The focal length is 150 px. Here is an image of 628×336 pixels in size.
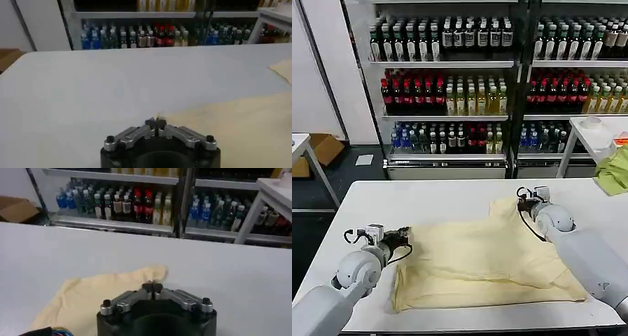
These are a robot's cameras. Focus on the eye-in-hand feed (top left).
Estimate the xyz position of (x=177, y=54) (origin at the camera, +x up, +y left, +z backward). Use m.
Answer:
(0.088, -0.087, -0.420)

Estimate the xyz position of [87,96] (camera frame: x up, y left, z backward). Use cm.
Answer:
(-2.0, 10.9, -27.4)

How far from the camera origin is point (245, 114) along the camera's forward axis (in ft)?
0.833

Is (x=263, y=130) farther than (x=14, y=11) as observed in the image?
No

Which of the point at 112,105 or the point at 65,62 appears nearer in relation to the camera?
the point at 112,105

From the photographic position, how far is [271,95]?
0.297 m

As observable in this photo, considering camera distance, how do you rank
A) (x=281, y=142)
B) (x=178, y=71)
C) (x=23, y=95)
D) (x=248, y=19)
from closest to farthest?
1. (x=281, y=142)
2. (x=23, y=95)
3. (x=178, y=71)
4. (x=248, y=19)

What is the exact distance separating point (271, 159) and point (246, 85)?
166 millimetres

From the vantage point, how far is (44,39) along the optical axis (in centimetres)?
165.8

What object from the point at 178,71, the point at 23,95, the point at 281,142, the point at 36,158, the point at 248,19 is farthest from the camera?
the point at 248,19

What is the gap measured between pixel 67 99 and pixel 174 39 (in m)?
1.117

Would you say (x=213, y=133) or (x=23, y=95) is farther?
(x=23, y=95)

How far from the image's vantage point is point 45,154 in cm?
18.8

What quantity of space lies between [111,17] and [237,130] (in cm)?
106.5

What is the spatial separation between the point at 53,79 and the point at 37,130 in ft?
0.420

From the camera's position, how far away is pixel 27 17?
1.512 m

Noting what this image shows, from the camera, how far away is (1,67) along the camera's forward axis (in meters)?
1.374

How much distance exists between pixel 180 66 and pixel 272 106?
0.640 feet

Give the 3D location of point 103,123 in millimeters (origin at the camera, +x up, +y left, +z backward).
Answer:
(-57, 66, -229)

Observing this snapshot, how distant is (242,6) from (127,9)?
0.902 metres

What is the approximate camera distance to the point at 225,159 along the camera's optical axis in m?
0.191

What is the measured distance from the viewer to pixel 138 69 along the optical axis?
35.3 cm

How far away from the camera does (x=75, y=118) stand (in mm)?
234
